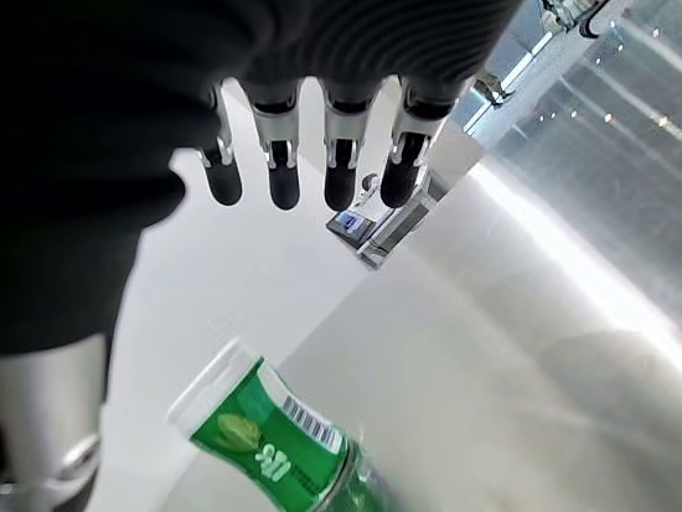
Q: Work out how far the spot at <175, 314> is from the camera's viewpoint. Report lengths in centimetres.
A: The depth is 57.3 cm.
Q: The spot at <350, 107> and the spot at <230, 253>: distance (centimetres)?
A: Roughly 54.7 cm.
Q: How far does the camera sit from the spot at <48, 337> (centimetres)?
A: Somewhere near 4.7 cm.
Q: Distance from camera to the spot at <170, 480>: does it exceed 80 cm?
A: no
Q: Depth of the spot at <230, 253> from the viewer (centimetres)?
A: Maybe 65.0 cm.
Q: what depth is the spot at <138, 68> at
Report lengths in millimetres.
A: It's about 46 mm away.
